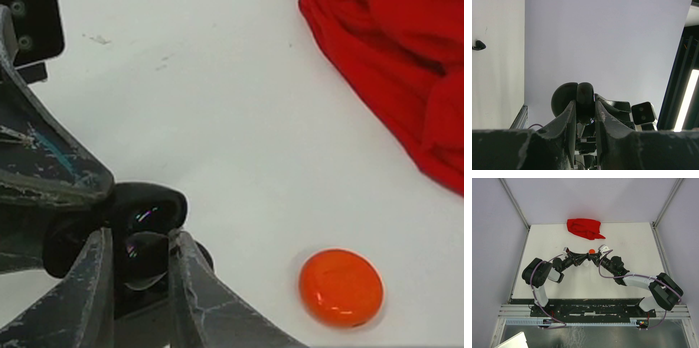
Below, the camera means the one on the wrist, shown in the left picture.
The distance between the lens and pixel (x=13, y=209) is eighteen centimetres.
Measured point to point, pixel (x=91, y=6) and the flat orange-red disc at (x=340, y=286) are thirty-six centimetres apart.
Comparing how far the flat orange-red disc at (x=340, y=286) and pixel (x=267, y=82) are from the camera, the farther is pixel (x=267, y=82).
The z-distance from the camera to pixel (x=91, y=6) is fifty-three centimetres.
